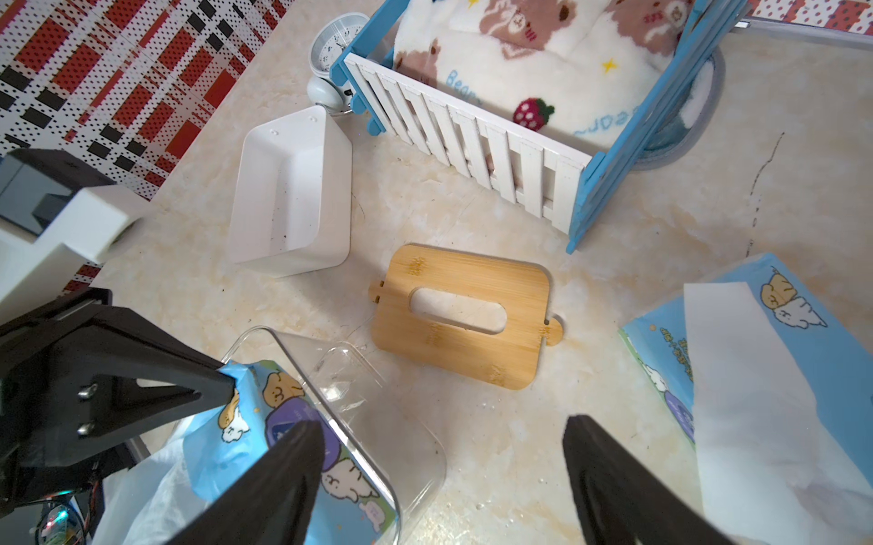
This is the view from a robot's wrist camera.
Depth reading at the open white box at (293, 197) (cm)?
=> 42.6 centimeters.
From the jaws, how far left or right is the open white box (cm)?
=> Left by 20.8 centimeters.
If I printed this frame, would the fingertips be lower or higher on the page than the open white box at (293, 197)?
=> Lower.
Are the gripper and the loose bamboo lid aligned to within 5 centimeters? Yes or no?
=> No.
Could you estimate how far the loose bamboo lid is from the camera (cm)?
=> 31.3 centimeters.
